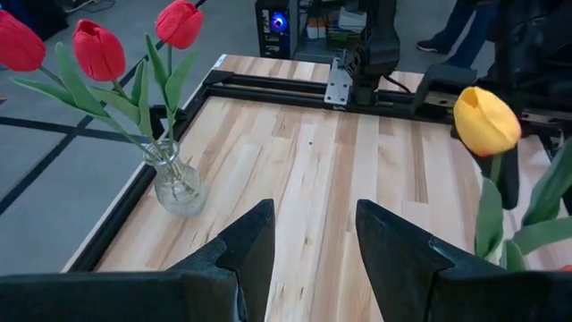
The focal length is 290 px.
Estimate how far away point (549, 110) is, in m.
0.219
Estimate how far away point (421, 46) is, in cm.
252.3
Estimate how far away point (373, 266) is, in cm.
8.9
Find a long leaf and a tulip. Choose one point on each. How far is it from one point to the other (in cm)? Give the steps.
Long leaf: at (173, 85), depth ≈ 32.0 cm
Tulip: at (98, 49), depth ≈ 21.3 cm
Difference in the image plane ≈ 1.4 cm
Depth difference = 32.0 - 21.3 = 10.7 cm
Distance = √(difference in the image plane² + depth difference²) = √(1.4² + 10.7²) = 10.8 cm
